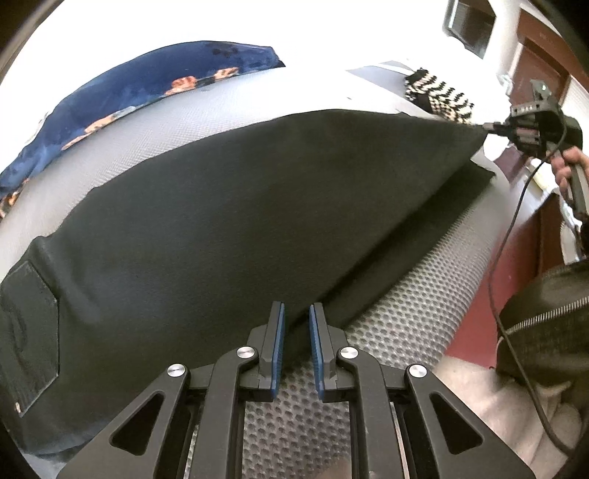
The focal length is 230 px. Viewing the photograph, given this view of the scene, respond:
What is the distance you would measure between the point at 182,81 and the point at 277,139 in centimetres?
31.2

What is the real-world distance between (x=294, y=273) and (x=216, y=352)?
0.228ft

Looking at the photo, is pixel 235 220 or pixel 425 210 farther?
pixel 425 210

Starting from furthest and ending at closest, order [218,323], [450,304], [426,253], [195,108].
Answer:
[195,108], [426,253], [450,304], [218,323]

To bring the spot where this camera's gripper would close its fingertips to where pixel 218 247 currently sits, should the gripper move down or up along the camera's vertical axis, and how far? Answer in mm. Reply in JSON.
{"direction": "up", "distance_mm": 35}

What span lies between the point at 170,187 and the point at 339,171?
16.0 centimetres

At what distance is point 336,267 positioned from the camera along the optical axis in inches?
5.91

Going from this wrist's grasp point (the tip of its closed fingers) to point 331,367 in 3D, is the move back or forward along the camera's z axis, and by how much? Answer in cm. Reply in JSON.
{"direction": "back", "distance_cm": 5.8}

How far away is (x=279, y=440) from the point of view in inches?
3.61

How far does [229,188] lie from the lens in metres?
0.185

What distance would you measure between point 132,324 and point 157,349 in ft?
0.089

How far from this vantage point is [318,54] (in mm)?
521

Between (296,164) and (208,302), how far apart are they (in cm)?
14.6

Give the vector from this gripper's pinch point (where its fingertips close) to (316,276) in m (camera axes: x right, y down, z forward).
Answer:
(0.014, -0.016, 0.015)

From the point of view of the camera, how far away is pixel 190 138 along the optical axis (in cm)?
25.1

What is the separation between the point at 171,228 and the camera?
15.9cm

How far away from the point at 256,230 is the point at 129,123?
1.189ft

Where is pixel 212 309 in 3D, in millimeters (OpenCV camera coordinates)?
(-50, 38, 130)

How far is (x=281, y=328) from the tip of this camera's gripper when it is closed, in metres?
0.036

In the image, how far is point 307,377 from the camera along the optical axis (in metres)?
0.116

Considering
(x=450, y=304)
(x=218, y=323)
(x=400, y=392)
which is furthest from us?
(x=450, y=304)

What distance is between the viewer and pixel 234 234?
158 millimetres

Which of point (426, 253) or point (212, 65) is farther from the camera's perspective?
point (212, 65)

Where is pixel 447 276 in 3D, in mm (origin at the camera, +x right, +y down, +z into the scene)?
(130, 25, 161)

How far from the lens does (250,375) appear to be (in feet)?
0.234

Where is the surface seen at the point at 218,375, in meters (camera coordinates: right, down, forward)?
(-0.026, 0.044, 0.066)

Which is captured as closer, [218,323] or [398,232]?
[218,323]
